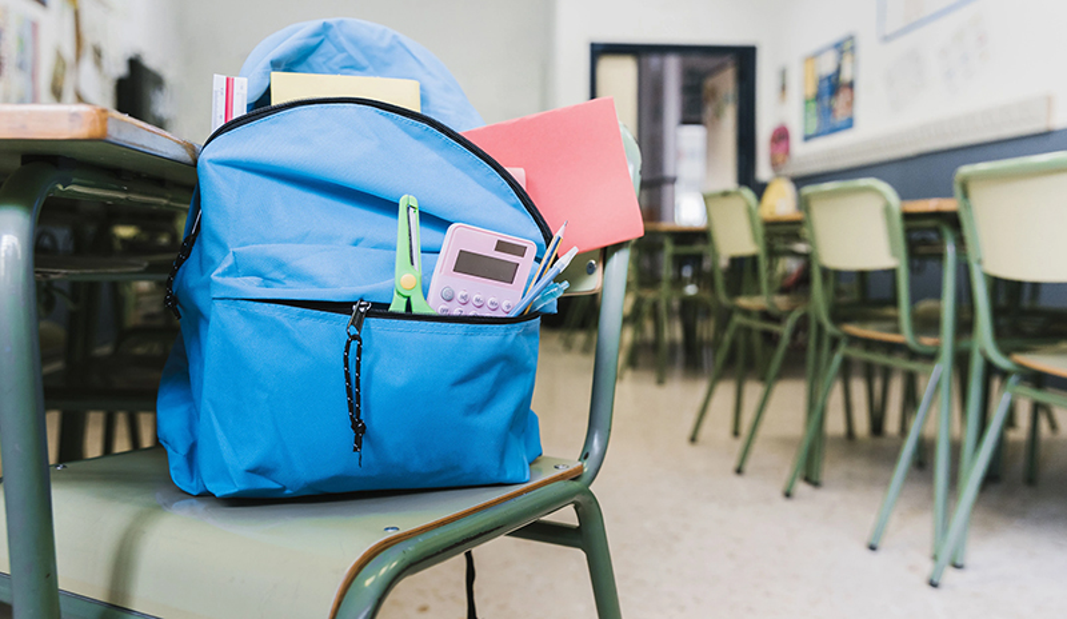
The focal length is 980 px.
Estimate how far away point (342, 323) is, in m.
0.760
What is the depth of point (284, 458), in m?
0.774
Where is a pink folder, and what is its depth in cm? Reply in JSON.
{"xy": [571, 171], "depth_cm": 92.8}
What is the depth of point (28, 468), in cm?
70.4
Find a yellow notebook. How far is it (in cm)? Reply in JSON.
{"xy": [344, 88], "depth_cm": 92.2}
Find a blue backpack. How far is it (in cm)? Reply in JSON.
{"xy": [338, 292], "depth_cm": 76.2}
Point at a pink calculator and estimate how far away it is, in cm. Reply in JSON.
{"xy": [479, 272], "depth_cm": 80.8}
